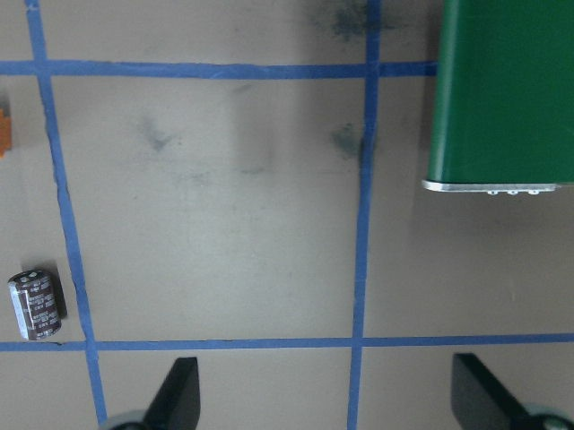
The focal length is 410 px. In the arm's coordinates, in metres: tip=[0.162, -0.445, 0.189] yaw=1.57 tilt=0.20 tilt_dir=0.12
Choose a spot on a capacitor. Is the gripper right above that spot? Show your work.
Capacitor: at (30, 287)
Spot straight below the gripper: (298, 216)
Offset right in the picture ≈ -0.212 m
Offset up in the picture ≈ -0.046 m
Picture right, in the arm's axes = (cos(yaw), sin(yaw)) = (cos(1.57), sin(1.57)) = (0.001, 1.000)
Picture up, in the arm's axes = (-sin(yaw), cos(yaw)) = (-1.000, 0.001)
Move = offset right · picture right + offset up · picture up = -0.212 · (0.001, 1.000) + (-0.046) · (-1.000, 0.001) = (0.046, -0.212) m
New position = tip + move = (0.162, -0.445) + (0.046, -0.212) = (0.208, -0.657) m
Distance to move = √(0.046² + (-0.212)²) = 0.217 m
Lined up (within 0.02 m)? 0.217 ≥ 0.02, so no
